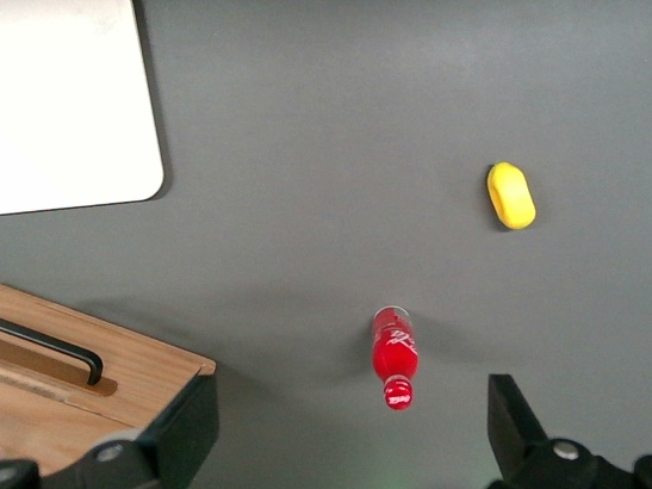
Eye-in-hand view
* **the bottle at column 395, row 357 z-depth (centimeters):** 51
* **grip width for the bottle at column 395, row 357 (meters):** 0.05
